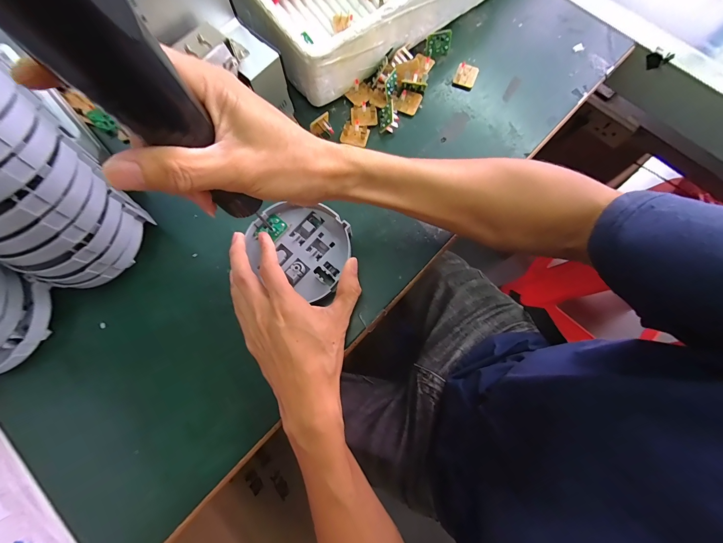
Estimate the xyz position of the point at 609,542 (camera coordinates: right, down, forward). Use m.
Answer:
(0.151, 0.165, 0.186)

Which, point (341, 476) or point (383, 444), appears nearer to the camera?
point (341, 476)

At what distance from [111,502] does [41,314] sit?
188mm

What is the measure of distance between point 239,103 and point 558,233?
253 mm

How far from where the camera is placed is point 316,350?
251 millimetres

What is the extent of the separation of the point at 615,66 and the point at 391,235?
354 millimetres

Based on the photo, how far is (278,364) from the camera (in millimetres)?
252

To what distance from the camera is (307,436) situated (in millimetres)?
244

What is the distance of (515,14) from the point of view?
38.9cm

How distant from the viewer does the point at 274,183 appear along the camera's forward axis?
184 millimetres

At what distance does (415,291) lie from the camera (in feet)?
1.888

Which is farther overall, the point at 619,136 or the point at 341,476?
the point at 619,136

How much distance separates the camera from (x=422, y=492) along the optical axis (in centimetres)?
44.2

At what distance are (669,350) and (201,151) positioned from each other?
356 millimetres

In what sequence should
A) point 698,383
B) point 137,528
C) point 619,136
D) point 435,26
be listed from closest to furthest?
point 698,383
point 137,528
point 435,26
point 619,136

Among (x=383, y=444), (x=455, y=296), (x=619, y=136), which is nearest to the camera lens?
(x=383, y=444)

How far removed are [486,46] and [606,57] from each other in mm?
146

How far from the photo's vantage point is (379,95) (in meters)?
0.359

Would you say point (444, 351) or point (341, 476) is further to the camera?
point (444, 351)

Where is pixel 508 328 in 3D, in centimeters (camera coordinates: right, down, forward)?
(23.8, 9.2, 49.4)

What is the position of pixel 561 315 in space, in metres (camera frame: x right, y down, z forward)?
(0.572, 0.125, 0.872)

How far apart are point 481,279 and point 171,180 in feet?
1.673

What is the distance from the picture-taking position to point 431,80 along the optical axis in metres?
0.372
